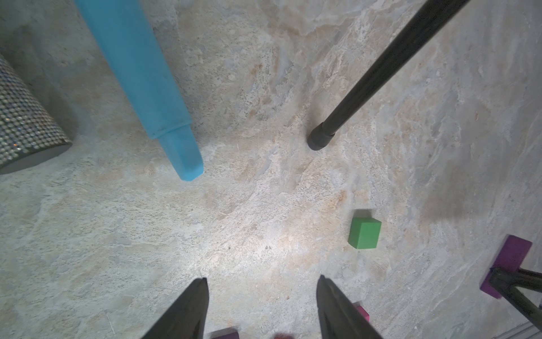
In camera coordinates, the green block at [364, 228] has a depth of 0.208 m.
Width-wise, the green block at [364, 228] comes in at 0.031 m.
